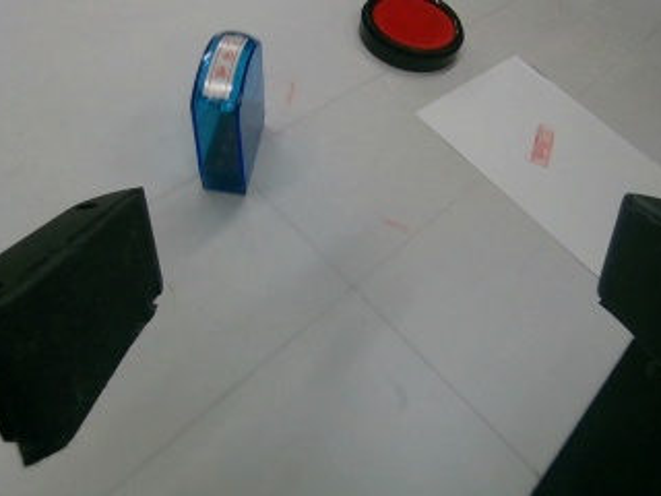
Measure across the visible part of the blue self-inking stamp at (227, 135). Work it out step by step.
Real span ≈ 6.9 cm
Opposite edges: (227, 32), (227, 191)
Span in the image = 191 - 32 = 159 px
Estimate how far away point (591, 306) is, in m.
0.22
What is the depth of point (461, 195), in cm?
24.0
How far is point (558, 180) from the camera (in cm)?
25.8
